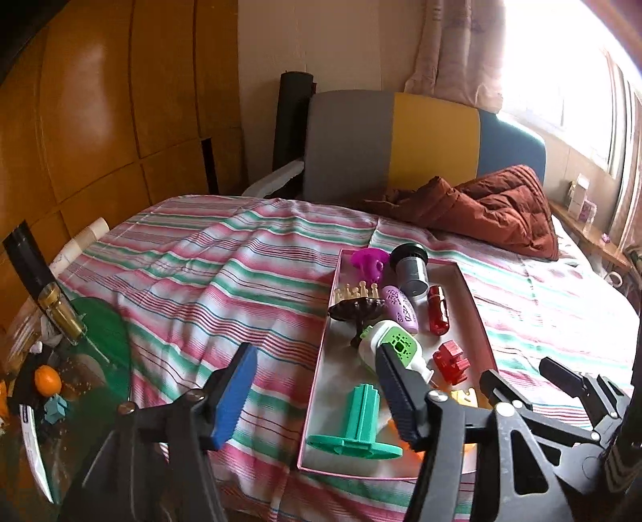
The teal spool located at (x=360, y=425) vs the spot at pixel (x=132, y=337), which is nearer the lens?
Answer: the teal spool located at (x=360, y=425)
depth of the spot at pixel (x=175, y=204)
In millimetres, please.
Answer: 656 millimetres
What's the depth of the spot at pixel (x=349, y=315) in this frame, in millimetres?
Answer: 253 millimetres
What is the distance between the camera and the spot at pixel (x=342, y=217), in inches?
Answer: 20.3 inches
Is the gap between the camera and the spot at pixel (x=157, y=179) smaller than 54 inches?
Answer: yes
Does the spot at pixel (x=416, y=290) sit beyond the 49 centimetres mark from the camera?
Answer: no
